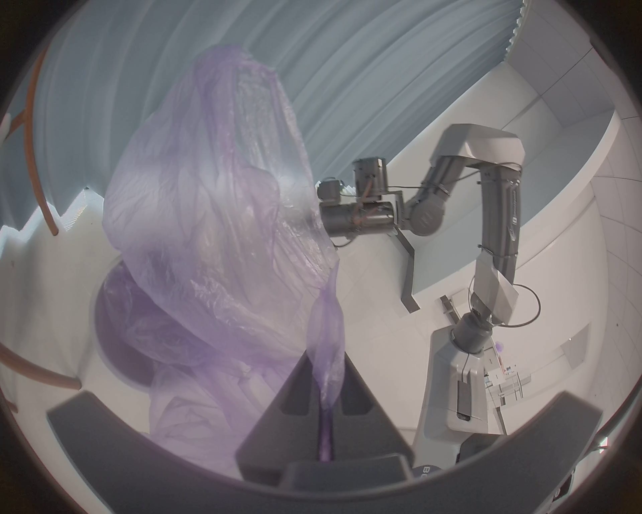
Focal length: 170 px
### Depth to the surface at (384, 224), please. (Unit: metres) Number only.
0.275

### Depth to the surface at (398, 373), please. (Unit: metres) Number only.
0.757

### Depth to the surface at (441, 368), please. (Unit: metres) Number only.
0.271

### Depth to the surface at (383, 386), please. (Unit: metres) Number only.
0.650

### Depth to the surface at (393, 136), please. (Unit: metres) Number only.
1.222

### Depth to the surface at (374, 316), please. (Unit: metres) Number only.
0.906

